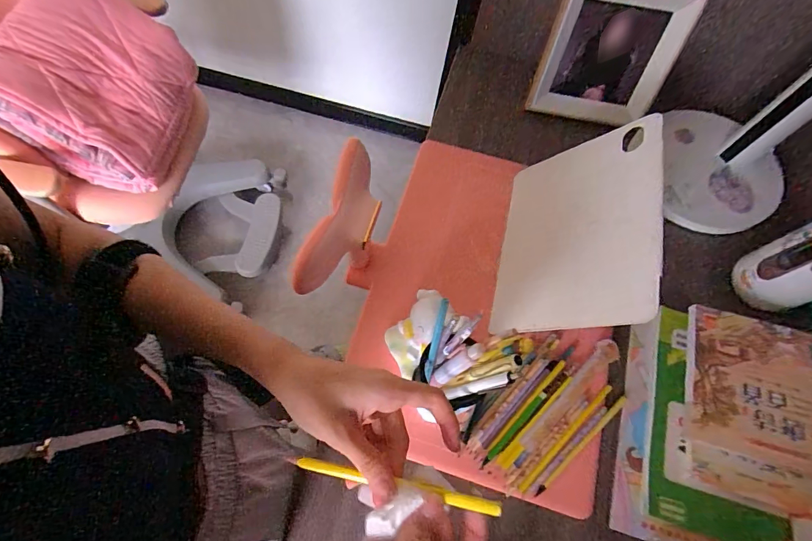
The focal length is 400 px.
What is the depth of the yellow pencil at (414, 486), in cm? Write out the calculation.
Edge pixels: (293, 461), (501, 509)
Actual size across the view: about 13.4 cm
Apparent size = sqrt((501 - 293)^2 + (509 - 461)^2) = 213 px
Depth = focal length * actual size / apparent size = 400 * 13.4 / 213 = 25.2 cm
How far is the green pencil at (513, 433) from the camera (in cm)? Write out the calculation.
Edge pixels: (544, 395), (483, 464)
Actual size across the view: about 11.0 cm
Apparent size = sqrt((544 - 483)^2 + (464 - 395)^2) = 92 px
Depth = focal length * actual size / apparent size = 400 * 11.0 / 92 = 47.8 cm
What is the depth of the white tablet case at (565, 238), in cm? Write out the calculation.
Edge pixels: (644, 117), (644, 324)
Actual size across the view: about 25.7 cm
Apparent size = 324 - 117 = 207 px
Depth = focal length * actual size / apparent size = 400 * 25.7 / 207 = 49.7 cm
